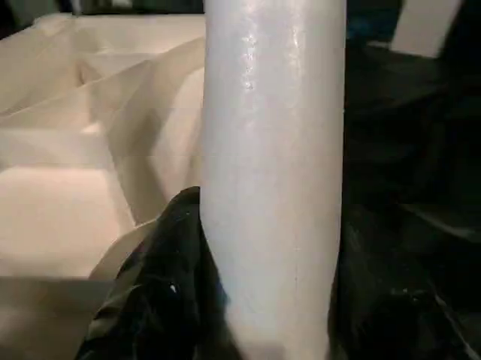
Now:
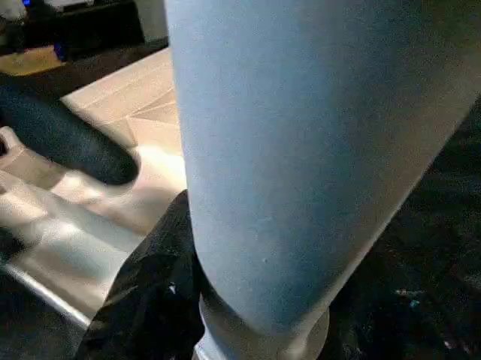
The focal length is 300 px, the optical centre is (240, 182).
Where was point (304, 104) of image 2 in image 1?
moved
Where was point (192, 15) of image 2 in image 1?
moved
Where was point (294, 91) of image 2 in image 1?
moved
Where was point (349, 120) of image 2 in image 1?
moved
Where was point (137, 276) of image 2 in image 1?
on the gripper
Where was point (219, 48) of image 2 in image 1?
moved
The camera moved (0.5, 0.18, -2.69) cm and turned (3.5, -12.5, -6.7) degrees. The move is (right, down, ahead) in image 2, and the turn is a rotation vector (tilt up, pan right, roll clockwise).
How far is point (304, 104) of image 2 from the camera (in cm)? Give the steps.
Same point in image 1: it moved, so can't triangulate
Estimated depth ≈ 3.8 cm
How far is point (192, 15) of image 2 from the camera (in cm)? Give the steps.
Same point in image 1: it moved, so can't triangulate
Estimated depth ≈ 3.8 cm
